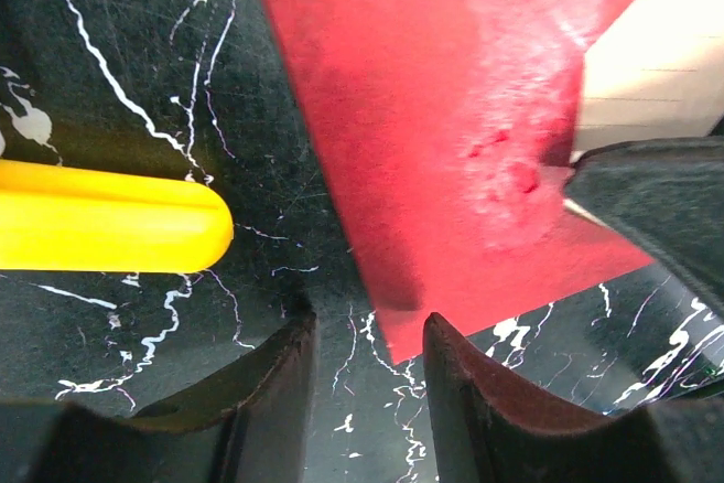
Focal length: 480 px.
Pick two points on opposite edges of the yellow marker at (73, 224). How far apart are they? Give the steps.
Physical span ≈ 1.9 cm
Edges: (73, 270), (75, 169)
Span in the image = √((75 − 73)² + (270 − 169)²) = 101 px
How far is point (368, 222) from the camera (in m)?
0.13
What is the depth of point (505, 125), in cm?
12.1
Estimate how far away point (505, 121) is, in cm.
12.0
